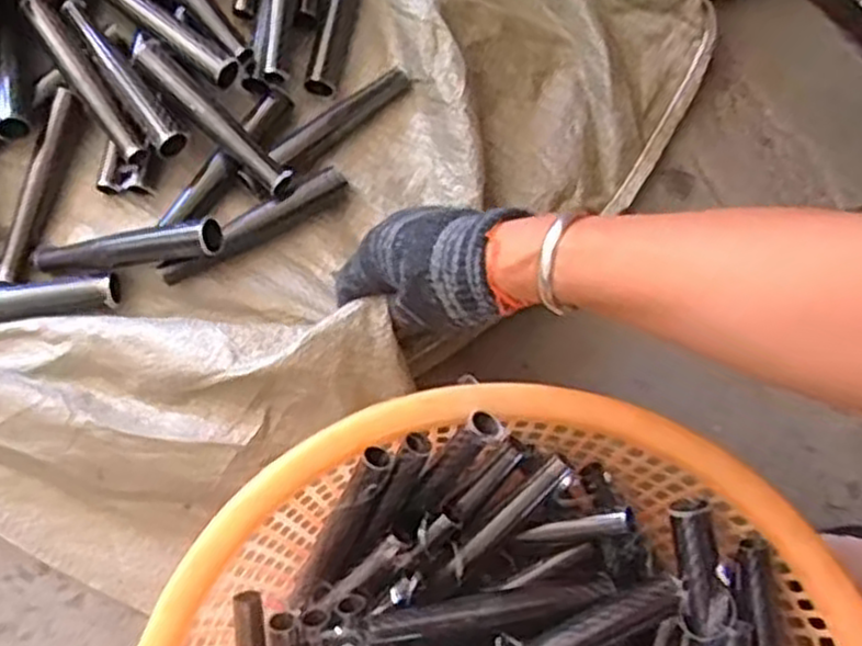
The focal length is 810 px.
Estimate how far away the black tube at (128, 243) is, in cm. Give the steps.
Endpoints: (34, 264), (222, 235)
Physical size ≈ 13.1 cm
Apparent size = sqrt((222 - 34)^2 + (264 - 235)^2) = 190 px
Depth = focal length * physical size / apparent size = 810 * 13.1 / 190 = 55.8 cm
